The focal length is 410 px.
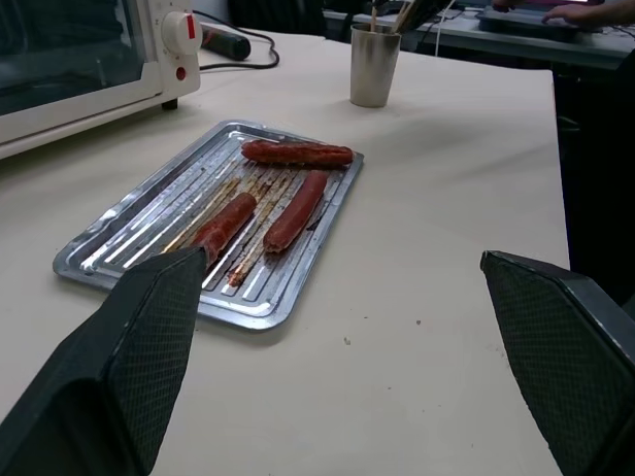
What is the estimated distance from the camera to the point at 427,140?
419 mm

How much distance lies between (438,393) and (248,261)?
126 mm

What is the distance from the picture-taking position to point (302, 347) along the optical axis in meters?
0.20

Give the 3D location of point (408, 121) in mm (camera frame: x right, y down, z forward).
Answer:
(104, -133, 463)

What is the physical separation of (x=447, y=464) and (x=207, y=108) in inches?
16.45

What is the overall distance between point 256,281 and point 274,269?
0.01m

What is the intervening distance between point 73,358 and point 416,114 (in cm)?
47.8

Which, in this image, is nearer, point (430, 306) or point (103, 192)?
point (430, 306)

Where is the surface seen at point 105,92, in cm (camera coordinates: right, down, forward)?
(-17.7, -12.2, 33.7)

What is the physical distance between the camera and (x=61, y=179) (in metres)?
0.32

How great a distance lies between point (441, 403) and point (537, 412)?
101mm

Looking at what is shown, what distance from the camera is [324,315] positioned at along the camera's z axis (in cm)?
21.3

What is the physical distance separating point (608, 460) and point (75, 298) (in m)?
0.23

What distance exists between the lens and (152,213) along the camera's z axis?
276 millimetres

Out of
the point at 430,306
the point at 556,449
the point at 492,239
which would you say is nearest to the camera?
the point at 556,449

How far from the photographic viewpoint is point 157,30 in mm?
363

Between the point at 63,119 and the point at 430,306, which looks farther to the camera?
the point at 63,119

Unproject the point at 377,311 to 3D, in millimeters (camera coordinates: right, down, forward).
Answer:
(32, 39, 217)

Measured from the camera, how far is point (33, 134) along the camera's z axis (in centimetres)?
29.8

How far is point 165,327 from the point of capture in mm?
75

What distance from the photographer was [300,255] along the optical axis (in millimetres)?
247

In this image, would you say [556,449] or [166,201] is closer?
[556,449]

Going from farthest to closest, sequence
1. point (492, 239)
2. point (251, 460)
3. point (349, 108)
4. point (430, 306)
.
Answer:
1. point (349, 108)
2. point (492, 239)
3. point (430, 306)
4. point (251, 460)
